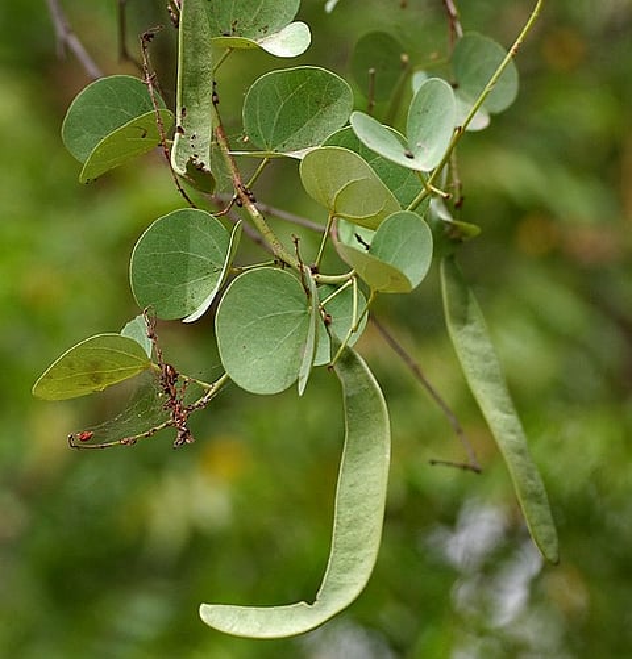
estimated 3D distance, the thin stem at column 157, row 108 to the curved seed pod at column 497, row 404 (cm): 15.5
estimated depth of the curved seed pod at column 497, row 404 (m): 0.574
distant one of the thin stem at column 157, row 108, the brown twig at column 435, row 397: brown twig
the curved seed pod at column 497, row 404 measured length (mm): 107
